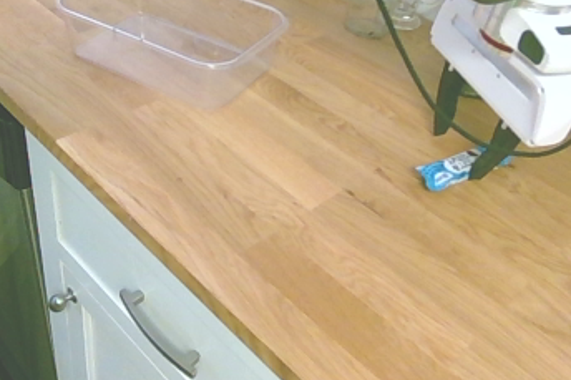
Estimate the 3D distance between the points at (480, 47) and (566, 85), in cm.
11.1
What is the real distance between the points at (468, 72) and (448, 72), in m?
0.045
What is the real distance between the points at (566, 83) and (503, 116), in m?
0.084
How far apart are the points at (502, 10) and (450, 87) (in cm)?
14.8
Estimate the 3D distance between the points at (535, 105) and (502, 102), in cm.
4.4
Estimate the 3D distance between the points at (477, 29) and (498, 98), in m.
0.078
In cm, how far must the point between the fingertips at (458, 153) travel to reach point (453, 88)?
7.6
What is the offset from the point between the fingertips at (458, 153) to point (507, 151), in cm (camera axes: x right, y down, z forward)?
2.5, -0.3, -7.4
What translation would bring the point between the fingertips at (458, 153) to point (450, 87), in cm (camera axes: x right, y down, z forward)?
-1.5, -7.5, -1.6
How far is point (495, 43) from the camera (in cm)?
62.5
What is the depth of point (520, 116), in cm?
61.9
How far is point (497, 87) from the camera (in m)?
0.645
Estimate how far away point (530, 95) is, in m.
0.607
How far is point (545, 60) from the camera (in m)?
0.563
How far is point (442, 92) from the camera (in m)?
0.745
